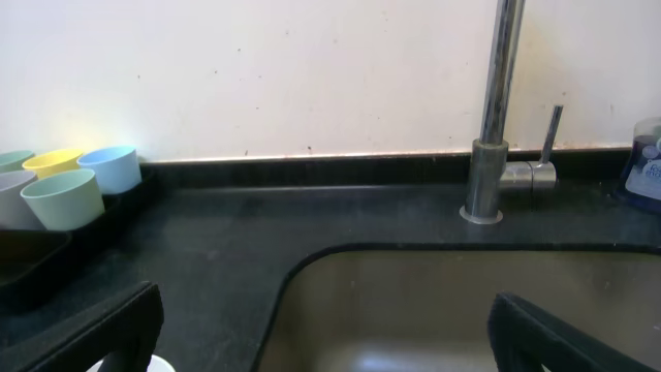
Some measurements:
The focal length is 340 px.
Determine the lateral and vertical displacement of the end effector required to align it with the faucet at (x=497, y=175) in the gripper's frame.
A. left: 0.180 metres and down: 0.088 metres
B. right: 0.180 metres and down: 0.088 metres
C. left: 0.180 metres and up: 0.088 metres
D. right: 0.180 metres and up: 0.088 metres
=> B
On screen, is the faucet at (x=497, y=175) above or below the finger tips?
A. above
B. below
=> A
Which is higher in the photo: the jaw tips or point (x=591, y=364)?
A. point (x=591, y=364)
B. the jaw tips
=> B
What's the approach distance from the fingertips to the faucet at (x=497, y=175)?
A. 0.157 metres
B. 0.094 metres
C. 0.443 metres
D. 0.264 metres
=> D
